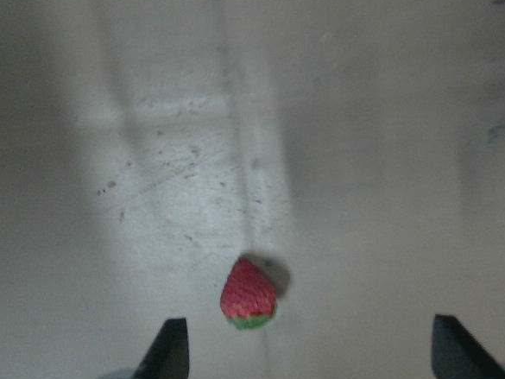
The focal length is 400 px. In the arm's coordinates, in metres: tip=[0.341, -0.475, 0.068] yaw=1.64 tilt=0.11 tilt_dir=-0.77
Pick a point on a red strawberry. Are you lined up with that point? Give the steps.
Red strawberry: pixel (248, 298)
Going straight down, the gripper lands at: (309, 267)
Error right in the image ≈ -0.032 m
Error up in the image ≈ -0.011 m
Image right, in the arm's axes = (cos(yaw), sin(yaw)) = (cos(1.64), sin(1.64)) = (-0.069, 0.998)
Image up, in the arm's axes = (-sin(yaw), cos(yaw)) = (-0.998, -0.069)
Move = error right · image right + error up · image up = -0.032 · (-0.069, 0.998) + (-0.011) · (-0.998, -0.069) = (0.013, -0.031) m
New position = tip + move = (0.341, -0.475) + (0.013, -0.031) = (0.354, -0.506) m
Distance to move = √(0.013² + (-0.031)²) = 0.034 m
Lined up (within 0.02 m)? 0.034 ≥ 0.02, so no
